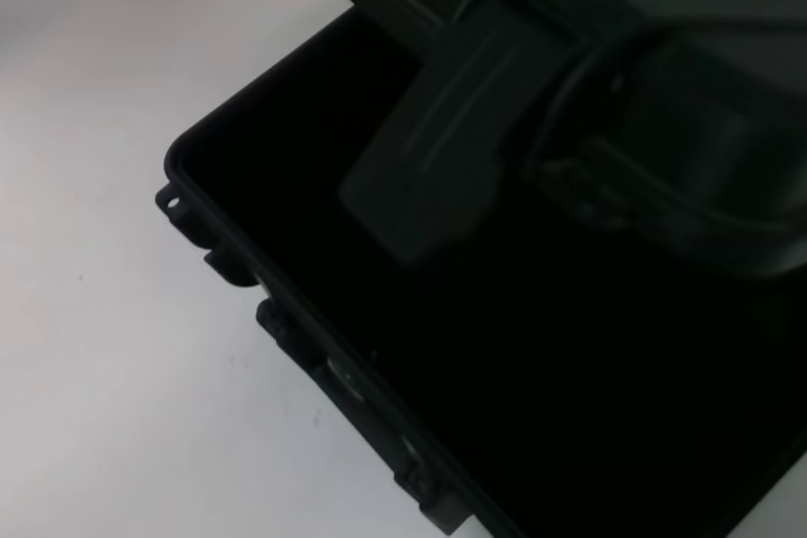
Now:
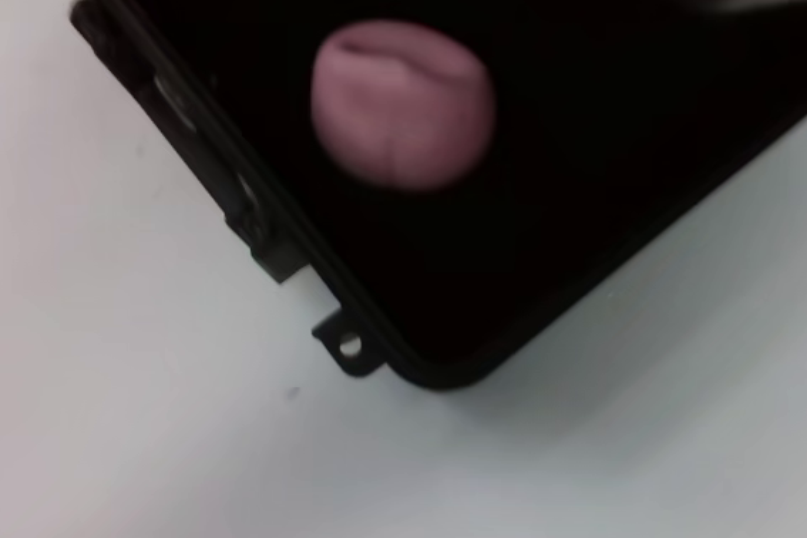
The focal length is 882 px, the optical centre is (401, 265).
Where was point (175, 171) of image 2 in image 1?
[347, 436]
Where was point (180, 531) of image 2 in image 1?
out of view
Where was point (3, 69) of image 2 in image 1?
[202, 363]
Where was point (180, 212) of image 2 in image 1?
[353, 474]
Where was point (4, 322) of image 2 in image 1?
out of view
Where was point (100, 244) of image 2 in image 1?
[286, 510]
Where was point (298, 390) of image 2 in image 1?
out of view
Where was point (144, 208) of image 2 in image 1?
[322, 473]
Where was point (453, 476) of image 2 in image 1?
out of view
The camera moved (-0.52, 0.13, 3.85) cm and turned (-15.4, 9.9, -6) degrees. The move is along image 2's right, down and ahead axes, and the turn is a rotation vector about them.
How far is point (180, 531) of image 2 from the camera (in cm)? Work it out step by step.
Same point in image 1: out of view, so can't triangulate
Estimated depth ≈ 31.8 cm
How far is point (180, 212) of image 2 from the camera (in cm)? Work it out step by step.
Same point in image 1: (353, 474)
Lens distortion: small
With the camera's turn undone = (353, 474) rotated by (15.4, -9.9, 6) degrees = (190, 221)
Parallax in x = 190 − 180 = 10 px
Pixels from centre = 190 − 401 = -211 px
Depth = (focal length × move right − pixels from centre × move ahead) ÷ parallax = (882 × (-0.52) − (-211) × 3.85) ÷ 10 = (-458.64 − (-812.35)) ÷ 10 = 353.71 ÷ 10 = 35.4 cm
